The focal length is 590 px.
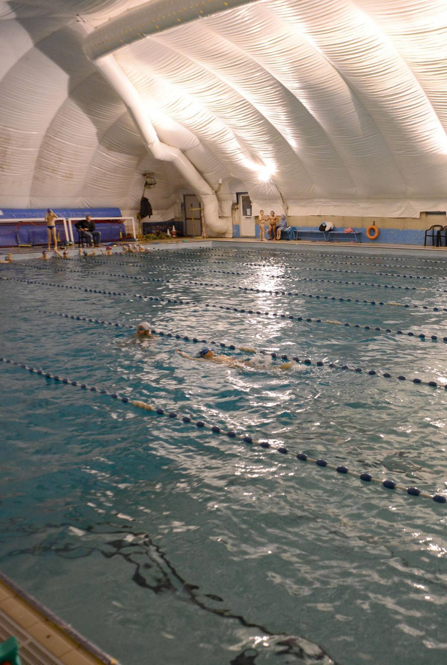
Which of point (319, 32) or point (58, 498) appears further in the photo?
point (319, 32)

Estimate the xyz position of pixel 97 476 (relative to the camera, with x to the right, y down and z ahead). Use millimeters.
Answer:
(-855, 976, 3967)

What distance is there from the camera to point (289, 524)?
10.9 ft

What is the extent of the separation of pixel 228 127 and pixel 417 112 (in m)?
8.03

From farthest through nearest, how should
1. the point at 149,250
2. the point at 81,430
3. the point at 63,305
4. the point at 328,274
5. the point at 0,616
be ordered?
the point at 149,250 > the point at 328,274 > the point at 63,305 > the point at 81,430 > the point at 0,616

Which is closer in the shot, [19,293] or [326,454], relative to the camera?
[326,454]

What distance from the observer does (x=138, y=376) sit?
6207 mm

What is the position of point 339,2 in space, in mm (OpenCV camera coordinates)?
(2566, -7293, 12938)

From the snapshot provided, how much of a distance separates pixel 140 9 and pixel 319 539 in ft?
50.6

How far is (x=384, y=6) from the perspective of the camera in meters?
12.6

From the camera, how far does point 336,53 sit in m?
14.6

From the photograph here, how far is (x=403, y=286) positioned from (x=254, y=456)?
840cm

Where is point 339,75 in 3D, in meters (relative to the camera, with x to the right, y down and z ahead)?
(3.18, -7.01, 15.98)

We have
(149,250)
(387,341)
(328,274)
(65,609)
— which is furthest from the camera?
(149,250)

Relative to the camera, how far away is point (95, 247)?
71.7ft

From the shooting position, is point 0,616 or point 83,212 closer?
point 0,616

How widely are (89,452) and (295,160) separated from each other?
18555 mm

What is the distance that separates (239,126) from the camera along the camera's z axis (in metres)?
21.0

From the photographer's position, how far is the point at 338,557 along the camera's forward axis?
2977 millimetres

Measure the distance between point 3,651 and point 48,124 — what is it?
2312cm

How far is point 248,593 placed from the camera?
107 inches

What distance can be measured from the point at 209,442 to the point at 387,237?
17.9m

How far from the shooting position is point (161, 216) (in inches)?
1174
